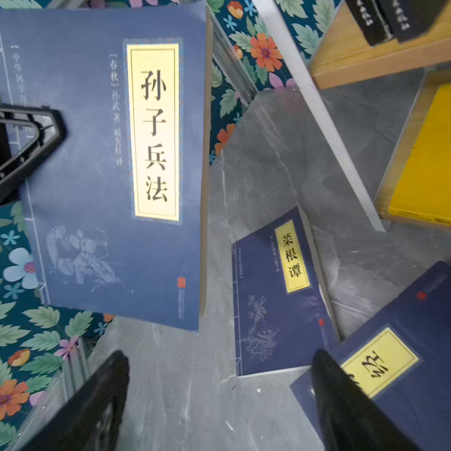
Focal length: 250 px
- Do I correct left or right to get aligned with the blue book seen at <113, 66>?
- Left
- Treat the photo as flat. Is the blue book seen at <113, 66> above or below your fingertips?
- Above
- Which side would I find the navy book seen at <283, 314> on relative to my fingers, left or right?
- Right
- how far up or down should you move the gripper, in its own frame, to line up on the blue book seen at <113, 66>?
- Up: 94 millimeters
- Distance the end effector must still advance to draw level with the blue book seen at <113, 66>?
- Roughly 101 millimeters
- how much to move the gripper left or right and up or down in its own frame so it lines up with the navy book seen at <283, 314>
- Right: 85 millimeters; down: 151 millimeters
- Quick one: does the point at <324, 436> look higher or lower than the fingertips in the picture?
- Lower
